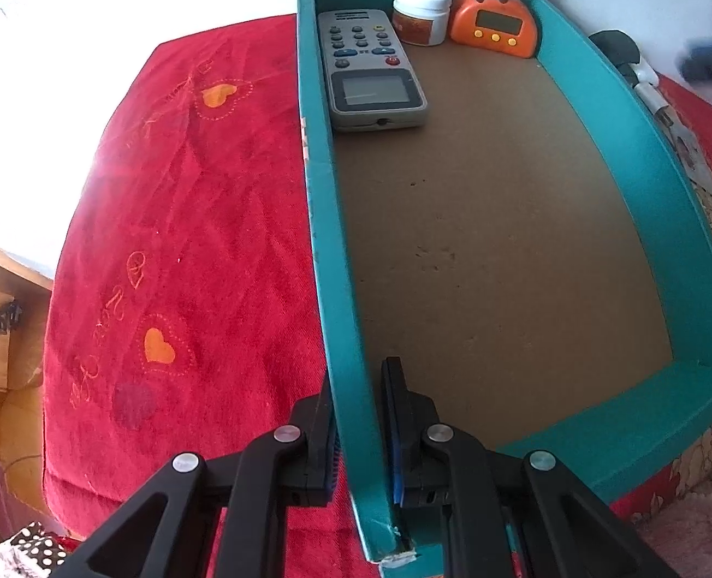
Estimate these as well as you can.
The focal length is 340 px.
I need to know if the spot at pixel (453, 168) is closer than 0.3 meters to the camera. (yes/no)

yes

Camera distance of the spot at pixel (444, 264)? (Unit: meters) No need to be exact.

Maybe 0.15 meters.

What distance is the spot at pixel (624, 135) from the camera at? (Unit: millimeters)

Its depth is about 138 millimeters.

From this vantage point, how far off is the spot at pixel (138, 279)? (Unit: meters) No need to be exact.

0.15 meters, roughly.

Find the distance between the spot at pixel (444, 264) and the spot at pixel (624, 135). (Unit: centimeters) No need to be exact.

15 centimeters or so.

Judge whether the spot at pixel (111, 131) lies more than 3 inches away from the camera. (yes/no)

yes

